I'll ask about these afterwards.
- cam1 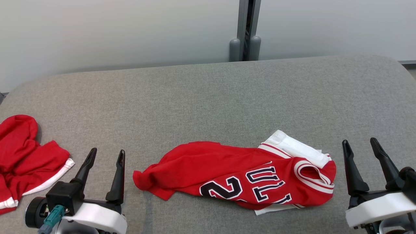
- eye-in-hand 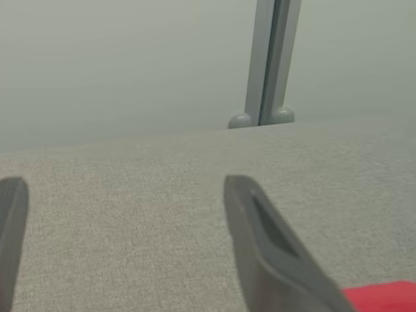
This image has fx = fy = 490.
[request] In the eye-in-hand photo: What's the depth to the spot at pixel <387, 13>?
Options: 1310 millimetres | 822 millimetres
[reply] 822 millimetres
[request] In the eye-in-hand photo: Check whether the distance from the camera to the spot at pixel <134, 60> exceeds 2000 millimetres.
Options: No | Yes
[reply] No
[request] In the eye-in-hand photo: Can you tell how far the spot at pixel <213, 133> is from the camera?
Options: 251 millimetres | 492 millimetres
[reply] 492 millimetres
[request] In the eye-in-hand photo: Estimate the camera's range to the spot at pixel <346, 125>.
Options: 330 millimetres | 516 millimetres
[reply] 516 millimetres
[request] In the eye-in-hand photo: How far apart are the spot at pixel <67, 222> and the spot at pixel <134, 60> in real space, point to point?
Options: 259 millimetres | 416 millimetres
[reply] 416 millimetres
